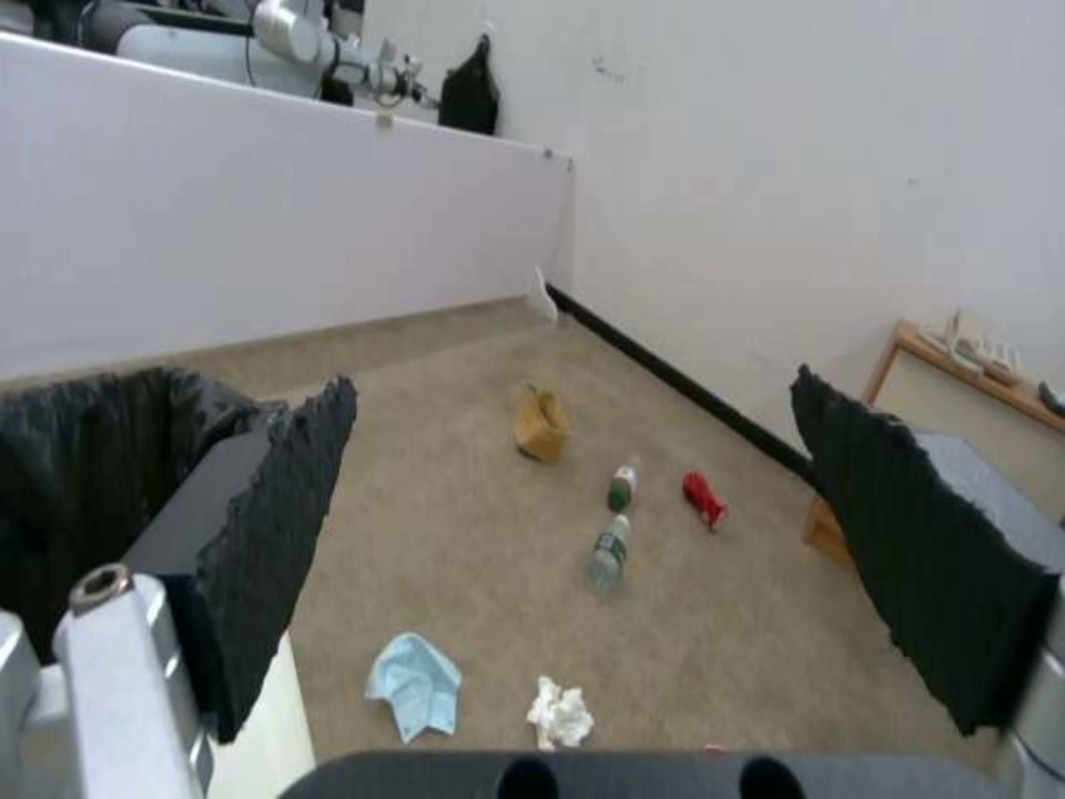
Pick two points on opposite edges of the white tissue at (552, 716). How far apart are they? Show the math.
Physical size ≈ 8.9 cm
Edges: (530, 709), (590, 728)
Size in the image = sqrt((590 - 530)^2 + (728 - 709)^2) = 63 px
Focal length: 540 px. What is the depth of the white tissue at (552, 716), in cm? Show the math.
Distance = focal length * physical size / size in the image = 540 * 8.9 / 63 = 76.3 cm
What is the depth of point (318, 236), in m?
1.23
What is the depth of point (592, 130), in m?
1.92
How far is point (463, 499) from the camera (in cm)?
106.8
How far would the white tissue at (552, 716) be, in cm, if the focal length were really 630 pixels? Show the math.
Distance = focal length * physical size / size in the image = 630 * 8.9 / 63 = 89.0 cm
